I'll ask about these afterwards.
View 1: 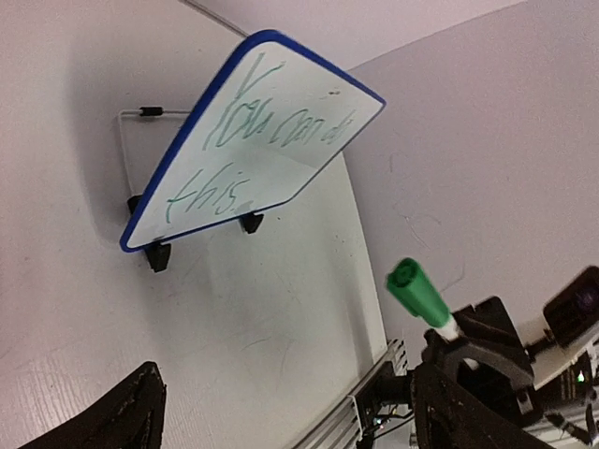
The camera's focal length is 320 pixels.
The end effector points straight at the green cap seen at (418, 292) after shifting 4.1 centimeters to the right and 2.4 centimeters up.
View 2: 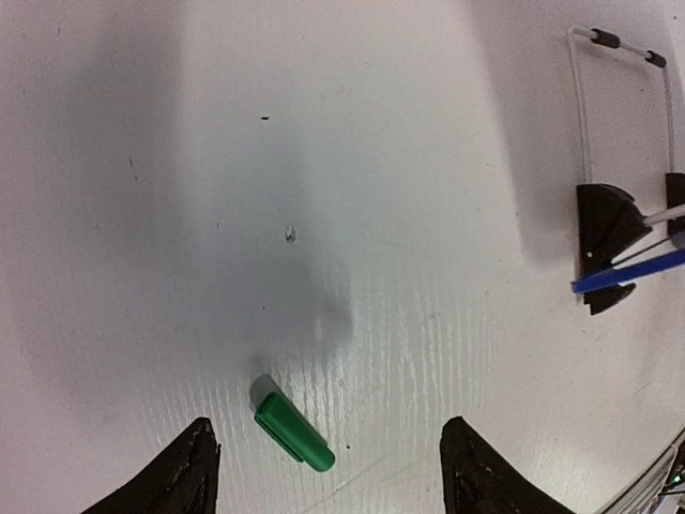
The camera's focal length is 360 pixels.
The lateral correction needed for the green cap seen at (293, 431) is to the left.
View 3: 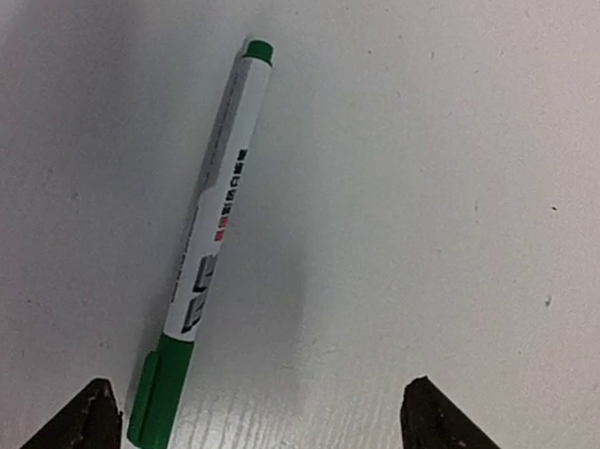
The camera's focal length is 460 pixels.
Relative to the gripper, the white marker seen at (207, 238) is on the left.
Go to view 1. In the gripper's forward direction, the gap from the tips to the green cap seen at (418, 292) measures 1.5 centimeters.
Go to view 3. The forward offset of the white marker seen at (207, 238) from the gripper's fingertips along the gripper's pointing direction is 5.9 centimeters.
